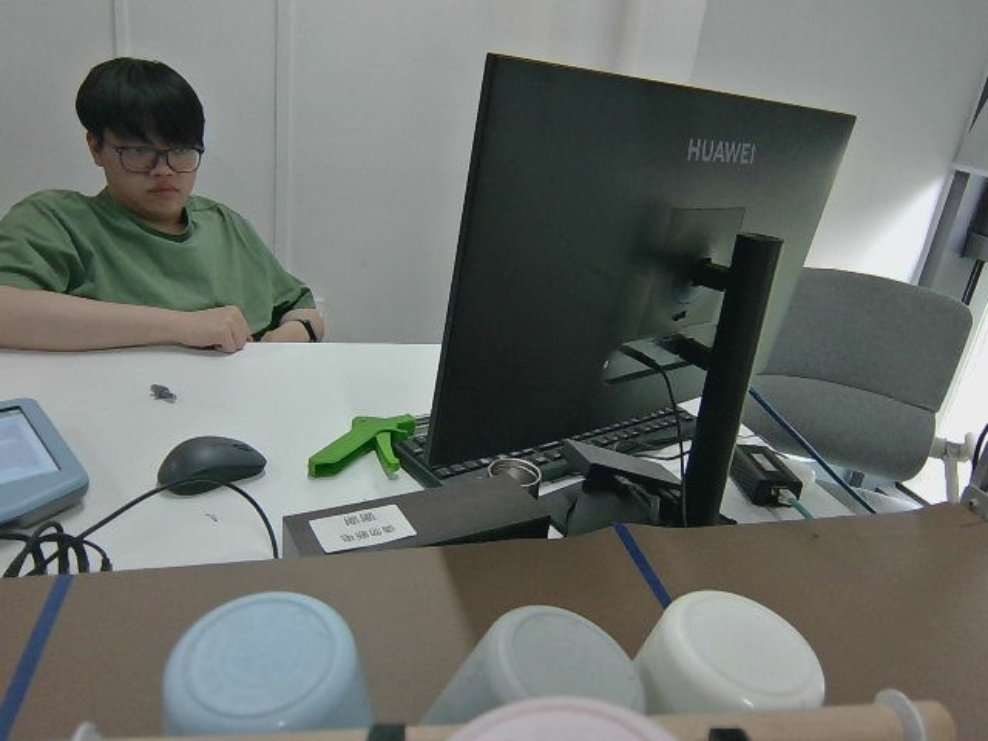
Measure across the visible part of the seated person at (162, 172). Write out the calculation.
Actual size ≈ 45.1 cm
Endpoints: (162, 62), (162, 345)
Size in the image = 345 − 62 = 283 px
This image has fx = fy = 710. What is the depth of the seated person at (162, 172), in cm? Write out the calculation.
Depth = focal length × actual size / size in the image = 710 × 45.1 / 283 = 113.1 cm
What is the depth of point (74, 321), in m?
1.01
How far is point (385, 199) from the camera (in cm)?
231.3
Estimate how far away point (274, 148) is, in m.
2.15
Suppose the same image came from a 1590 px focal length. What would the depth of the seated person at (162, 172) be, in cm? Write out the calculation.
Depth = focal length × actual size / size in the image = 1590 × 45.1 / 283 = 253.4 cm
